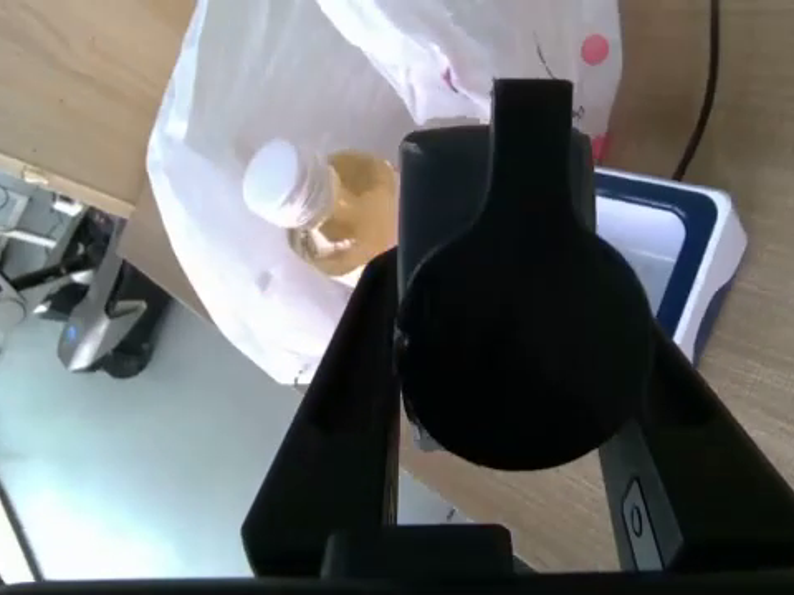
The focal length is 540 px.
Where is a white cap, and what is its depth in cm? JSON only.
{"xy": [286, 192], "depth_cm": 23.3}
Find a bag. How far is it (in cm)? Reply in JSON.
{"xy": [272, 76], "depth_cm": 39.7}
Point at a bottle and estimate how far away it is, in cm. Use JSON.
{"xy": [320, 195], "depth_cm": 23.6}
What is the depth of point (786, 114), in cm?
30.1
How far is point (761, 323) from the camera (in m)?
0.280
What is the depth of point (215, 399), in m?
1.605
